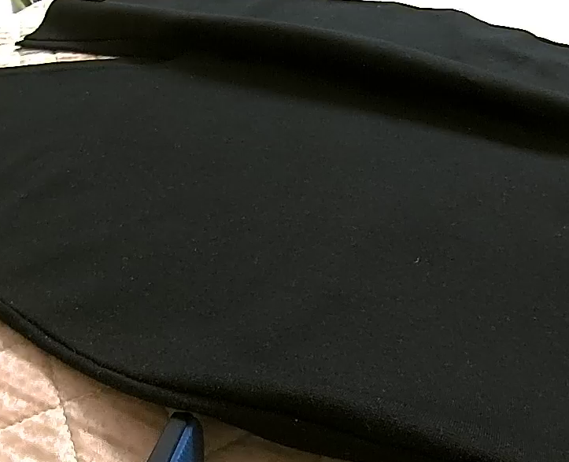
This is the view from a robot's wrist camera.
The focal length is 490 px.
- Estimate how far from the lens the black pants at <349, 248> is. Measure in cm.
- 15.3 centimeters.
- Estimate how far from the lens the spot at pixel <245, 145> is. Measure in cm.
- 19.9 centimeters.
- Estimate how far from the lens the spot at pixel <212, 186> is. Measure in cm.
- 18.0 centimeters.
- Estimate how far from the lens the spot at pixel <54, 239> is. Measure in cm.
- 17.2 centimeters.
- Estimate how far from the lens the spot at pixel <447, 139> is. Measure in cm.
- 19.8 centimeters.
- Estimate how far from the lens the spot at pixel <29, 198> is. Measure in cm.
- 19.2 centimeters.
